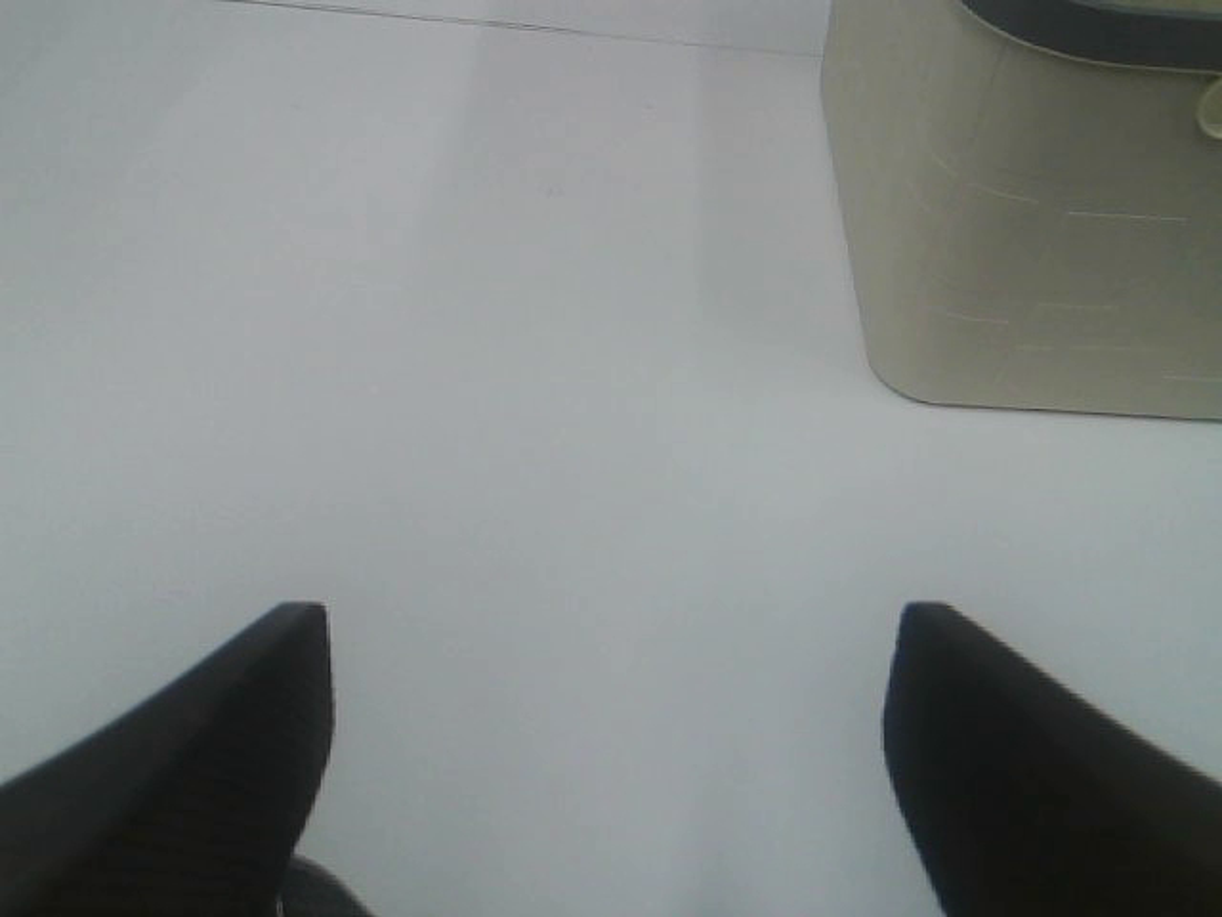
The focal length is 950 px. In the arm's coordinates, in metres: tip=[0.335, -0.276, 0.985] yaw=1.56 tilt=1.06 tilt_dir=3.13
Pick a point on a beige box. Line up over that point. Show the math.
Beige box: pixel (1032, 230)
Where the gripper would land: below the image
Error right in the image ≈ 0.169 m
Error up in the image ≈ 0.246 m
Image right, in the arm's axes = (cos(yaw), sin(yaw)) = (cos(1.56), sin(1.56)) = (0.011, 1.000)
Image up, in the arm's axes = (-sin(yaw), cos(yaw)) = (-1.000, 0.011)
Move = error right × image right + error up × image up = 0.169 × (0.011, 1.000) + 0.246 × (-1.000, 0.011) = (-0.244, 0.172) m
Goal = tip + move = (0.335, -0.276) + (-0.244, 0.172) = (0.091, -0.104) m
Length of the move = √((-0.244)² + 0.172²) = 0.299 m
Lined up to begin with (within 0.02 m)? 0.299 ≥ 0.02, so no
